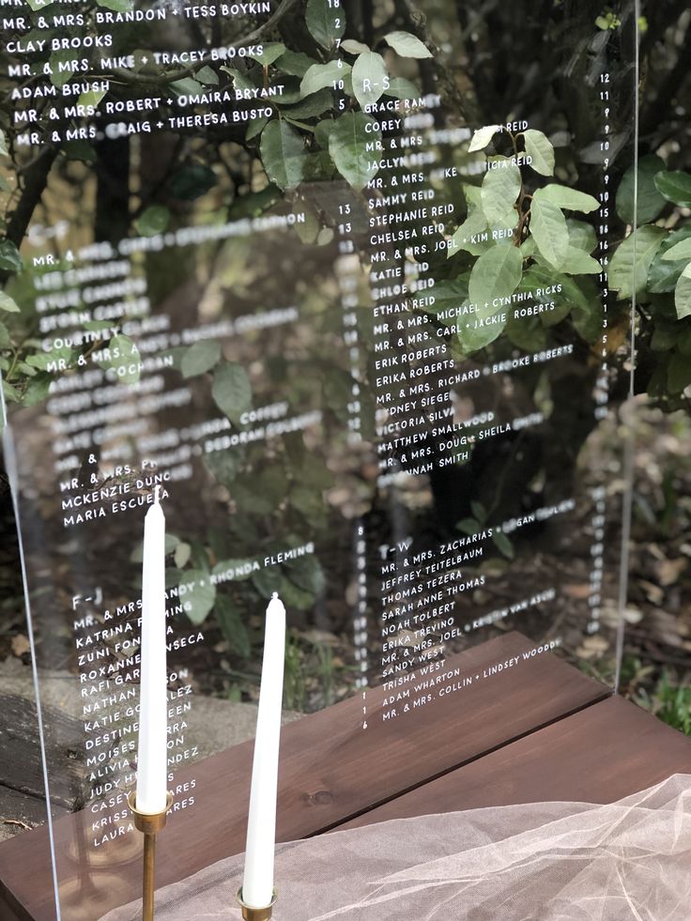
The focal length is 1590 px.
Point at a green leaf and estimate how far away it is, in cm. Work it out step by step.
Location: (353, 147)
Opposite edges: (350, 112), (357, 188)
Size in pixels = √((357 - 350)² + (188 - 112)²) = 76 px
True size ≈ 7.5 cm
Depth = focal length × true size / size in pixels = 1590 × 7.5 / 76 = 156.9 cm
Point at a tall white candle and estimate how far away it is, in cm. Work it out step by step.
Location: (153, 667)
Opposite edges: (153, 813), (156, 489)
Size in pixels = √((156 - 153)² + (813 - 489)²) = 324 px
True size ≈ 24.0 cm
Depth = focal length × true size / size in pixels = 1590 × 24.0 / 324 = 117.8 cm
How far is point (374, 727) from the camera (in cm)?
176.6
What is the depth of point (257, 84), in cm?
149.9
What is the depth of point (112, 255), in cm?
149.7
